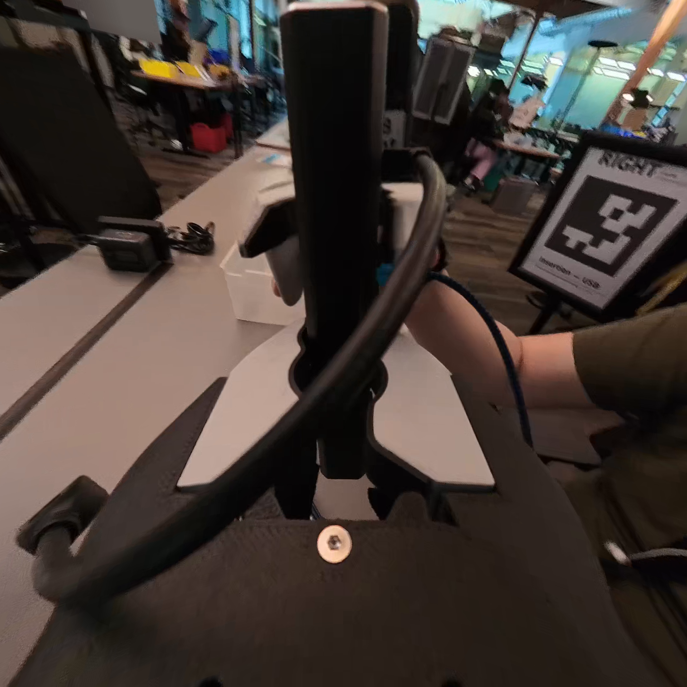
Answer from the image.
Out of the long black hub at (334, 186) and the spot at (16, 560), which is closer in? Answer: The long black hub at (334, 186)
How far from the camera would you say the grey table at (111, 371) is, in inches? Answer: 14.6 inches
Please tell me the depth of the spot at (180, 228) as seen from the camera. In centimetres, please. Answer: 73.5 centimetres
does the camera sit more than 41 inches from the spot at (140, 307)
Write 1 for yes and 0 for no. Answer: 0
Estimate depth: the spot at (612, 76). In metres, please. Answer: 4.313 metres
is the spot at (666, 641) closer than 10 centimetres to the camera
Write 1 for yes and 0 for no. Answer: 0
